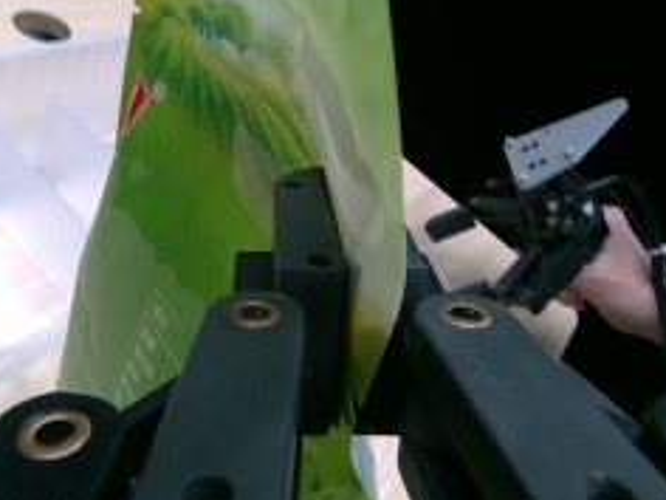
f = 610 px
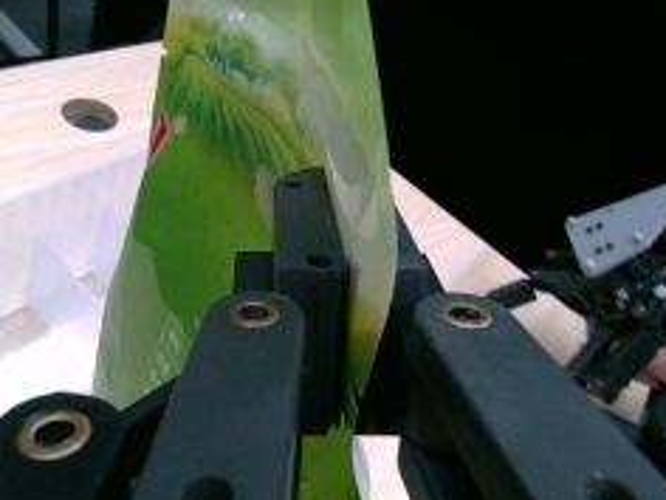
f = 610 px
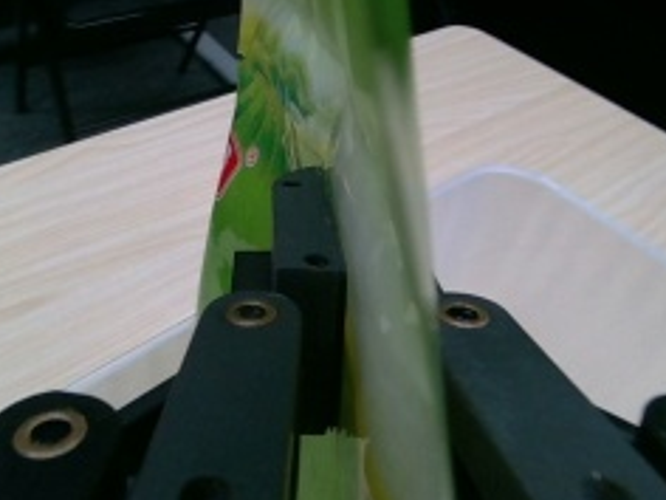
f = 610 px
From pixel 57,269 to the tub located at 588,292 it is 0.26 m.
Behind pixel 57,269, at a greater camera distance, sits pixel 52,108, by 1.05 m.
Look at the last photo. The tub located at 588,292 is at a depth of 0.27 m.
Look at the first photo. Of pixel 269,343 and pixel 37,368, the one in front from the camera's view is pixel 269,343.
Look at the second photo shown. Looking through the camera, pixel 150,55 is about 0.64 m away.
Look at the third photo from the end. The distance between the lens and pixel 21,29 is 0.50 m.
